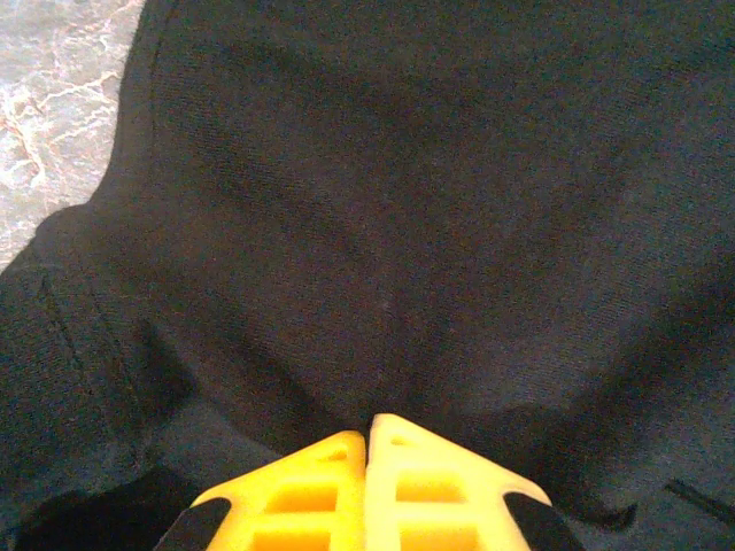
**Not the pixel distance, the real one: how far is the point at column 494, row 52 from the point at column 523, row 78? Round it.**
0.01 m

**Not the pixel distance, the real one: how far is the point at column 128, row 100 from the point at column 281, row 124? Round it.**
0.04 m

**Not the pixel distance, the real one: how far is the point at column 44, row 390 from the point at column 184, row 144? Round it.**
0.07 m

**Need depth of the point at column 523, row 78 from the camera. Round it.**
0.11 m

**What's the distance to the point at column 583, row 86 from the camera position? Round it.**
0.11 m

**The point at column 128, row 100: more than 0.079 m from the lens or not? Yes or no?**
yes

